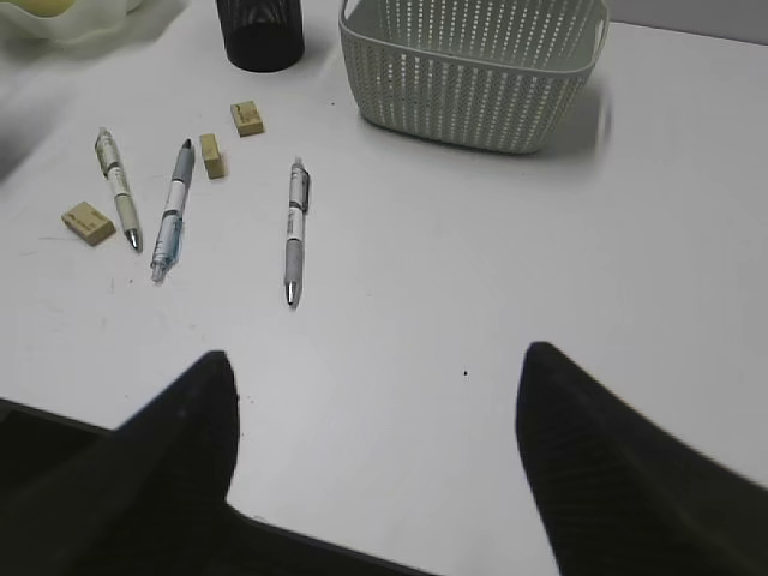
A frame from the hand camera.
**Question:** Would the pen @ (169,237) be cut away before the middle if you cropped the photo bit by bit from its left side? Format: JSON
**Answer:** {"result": "yes"}

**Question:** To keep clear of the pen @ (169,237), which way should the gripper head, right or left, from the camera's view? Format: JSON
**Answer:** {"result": "right"}

